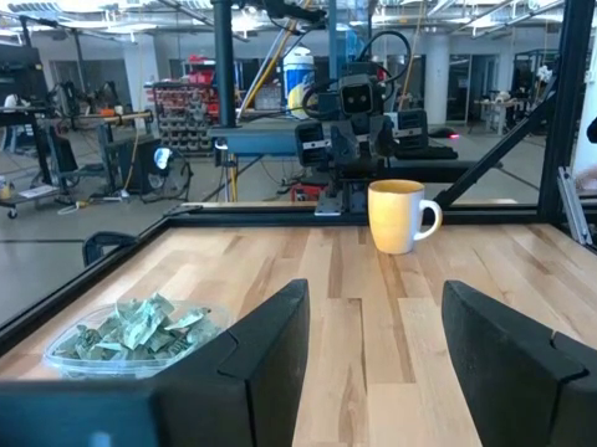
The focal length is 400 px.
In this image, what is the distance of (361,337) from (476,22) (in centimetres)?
345.0

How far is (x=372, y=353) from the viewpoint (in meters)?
0.322

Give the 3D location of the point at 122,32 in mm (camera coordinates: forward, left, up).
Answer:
(3579, 1480, 1619)

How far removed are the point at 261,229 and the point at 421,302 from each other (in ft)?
0.844

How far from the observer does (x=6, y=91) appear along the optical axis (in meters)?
3.245

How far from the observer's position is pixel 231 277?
1.474 feet

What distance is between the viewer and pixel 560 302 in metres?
0.364

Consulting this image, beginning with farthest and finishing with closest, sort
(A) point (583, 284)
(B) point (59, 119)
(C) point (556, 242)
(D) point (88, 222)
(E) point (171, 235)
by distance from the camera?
(B) point (59, 119) > (D) point (88, 222) > (E) point (171, 235) > (C) point (556, 242) > (A) point (583, 284)

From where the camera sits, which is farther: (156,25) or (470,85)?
(156,25)

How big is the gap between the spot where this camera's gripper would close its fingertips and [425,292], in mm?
314

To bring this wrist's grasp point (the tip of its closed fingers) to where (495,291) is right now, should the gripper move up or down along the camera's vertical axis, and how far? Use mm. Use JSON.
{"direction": "down", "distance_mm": 49}

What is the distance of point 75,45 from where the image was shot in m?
3.640

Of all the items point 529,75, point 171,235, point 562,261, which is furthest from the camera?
point 529,75

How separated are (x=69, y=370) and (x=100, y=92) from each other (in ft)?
12.713

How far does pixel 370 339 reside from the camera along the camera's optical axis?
13.33 inches

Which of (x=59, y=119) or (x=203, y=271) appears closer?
(x=203, y=271)

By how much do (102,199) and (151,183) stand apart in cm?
37.2

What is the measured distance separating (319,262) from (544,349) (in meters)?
0.406

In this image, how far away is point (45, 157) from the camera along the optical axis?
3.435 m

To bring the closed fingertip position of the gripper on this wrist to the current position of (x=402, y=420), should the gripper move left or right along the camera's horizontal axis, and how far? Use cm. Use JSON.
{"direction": "right", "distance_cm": 4.8}

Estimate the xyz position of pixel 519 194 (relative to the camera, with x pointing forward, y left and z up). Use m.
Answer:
(0.706, -0.408, 0.054)

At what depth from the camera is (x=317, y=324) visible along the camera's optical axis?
362 millimetres

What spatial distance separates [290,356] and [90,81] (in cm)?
423.8

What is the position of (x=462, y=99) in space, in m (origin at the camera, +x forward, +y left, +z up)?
(3.193, -1.346, 1.019)

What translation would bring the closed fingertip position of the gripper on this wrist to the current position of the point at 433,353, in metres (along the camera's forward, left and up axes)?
(0.209, -0.088, -0.086)

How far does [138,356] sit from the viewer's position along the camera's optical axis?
13.10 inches

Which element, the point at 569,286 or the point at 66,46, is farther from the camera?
the point at 66,46
